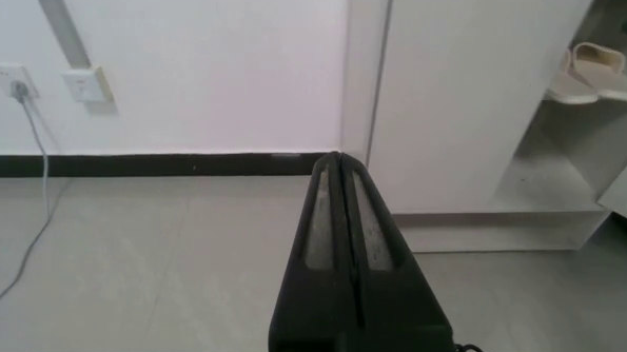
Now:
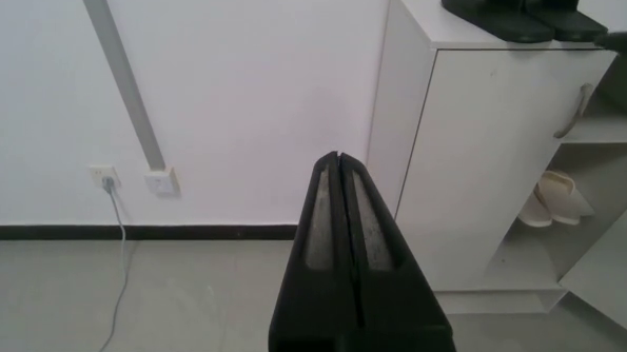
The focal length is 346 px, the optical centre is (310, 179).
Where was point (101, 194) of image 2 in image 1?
[13, 106]
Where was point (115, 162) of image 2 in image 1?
[23, 57]
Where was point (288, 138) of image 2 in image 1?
[243, 17]
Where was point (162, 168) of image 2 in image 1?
[86, 65]
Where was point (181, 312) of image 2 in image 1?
[111, 254]
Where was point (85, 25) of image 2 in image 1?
out of view
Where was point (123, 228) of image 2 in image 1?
[48, 158]
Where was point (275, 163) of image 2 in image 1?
[230, 58]
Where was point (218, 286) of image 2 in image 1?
[163, 224]
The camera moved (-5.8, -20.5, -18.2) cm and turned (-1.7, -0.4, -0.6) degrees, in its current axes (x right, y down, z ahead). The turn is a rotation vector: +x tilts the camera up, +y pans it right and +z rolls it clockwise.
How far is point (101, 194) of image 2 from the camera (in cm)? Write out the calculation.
Match in image 1: (13, 106)
Lens distortion: small
Corrected for the turn = (13, 106) rotated by (1.7, 0.4, 0.6) degrees = (16, 93)
Shift in y = 93 - 194 = -101 px
Pixels from centre = 93 - 179 = -86 px
Depth = (focal length * move down - pixels from centre * move ahead) / shift = (346 * (-20.5) - (-86) * (-18.2)) / (-101) = (-7093 - 1565.2) / (-101) = -8658.2 / (-101) = 85.7 cm
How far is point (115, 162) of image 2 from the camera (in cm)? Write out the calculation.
Match in image 1: (23, 57)
Lens distortion: small
Corrected for the turn = (23, 57) rotated by (1.7, 0.4, 0.6) degrees = (25, 43)
Shift in y = 43 - 162 = -119 px
Pixels from centre = 43 - 179 = -136 px
Depth = (focal length * move down - pixels from centre * move ahead) / shift = (346 * (-20.5) - (-136) * (-18.2)) / (-119) = (-7093 - 2475.2) / (-119) = -9568.2 / (-119) = 80.4 cm
